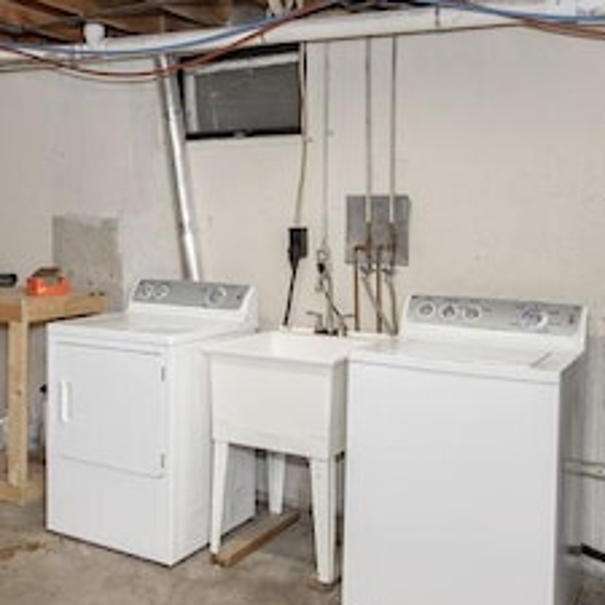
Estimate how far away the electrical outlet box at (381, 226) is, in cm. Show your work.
Edges: (377, 193), (377, 266)
Actual span ≈ 30.6 cm
Span in pixels = 266 - 193 = 73 px
Focal length ≈ 790 px
Depth = focal length · actual span / span in pixels = 790 · 30.6 / 73 = 331.2 cm
